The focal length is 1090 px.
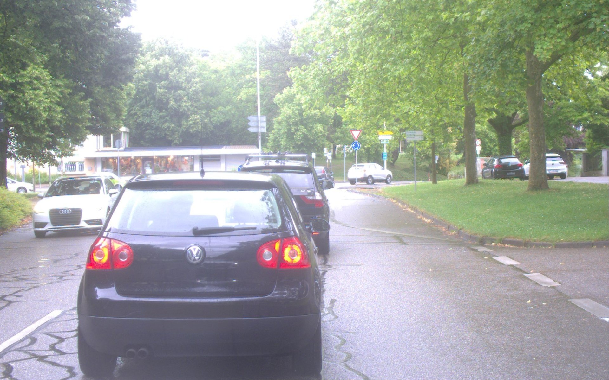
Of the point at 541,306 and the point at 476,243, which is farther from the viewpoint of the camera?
the point at 476,243

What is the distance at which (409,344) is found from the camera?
30.9 ft

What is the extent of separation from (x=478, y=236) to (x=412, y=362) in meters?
14.7

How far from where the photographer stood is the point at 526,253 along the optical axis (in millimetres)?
18716

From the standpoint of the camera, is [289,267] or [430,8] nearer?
[289,267]

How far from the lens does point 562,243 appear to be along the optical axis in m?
20.0

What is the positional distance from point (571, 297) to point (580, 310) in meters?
1.07

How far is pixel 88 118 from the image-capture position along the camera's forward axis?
56745 mm

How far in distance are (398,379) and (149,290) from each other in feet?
6.76

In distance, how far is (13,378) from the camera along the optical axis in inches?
307

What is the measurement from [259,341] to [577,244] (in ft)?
44.8

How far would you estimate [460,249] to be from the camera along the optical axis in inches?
792

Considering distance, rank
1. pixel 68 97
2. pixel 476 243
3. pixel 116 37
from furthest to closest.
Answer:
pixel 68 97, pixel 116 37, pixel 476 243

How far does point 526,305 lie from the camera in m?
12.0

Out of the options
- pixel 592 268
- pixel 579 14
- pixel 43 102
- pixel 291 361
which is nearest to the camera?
pixel 291 361

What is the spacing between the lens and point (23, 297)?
12840mm

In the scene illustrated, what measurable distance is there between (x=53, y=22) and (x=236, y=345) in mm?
23669

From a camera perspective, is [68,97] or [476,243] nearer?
[476,243]

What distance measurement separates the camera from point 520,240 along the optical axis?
21210 millimetres

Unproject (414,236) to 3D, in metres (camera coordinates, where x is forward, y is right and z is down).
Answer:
(24.19, 2.48, 1.10)

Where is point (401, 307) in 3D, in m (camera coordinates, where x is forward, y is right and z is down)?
(11.79, 1.07, 1.31)

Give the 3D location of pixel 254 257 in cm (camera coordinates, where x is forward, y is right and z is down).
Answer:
(721, -32, 47)

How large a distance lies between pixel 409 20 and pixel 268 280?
108ft
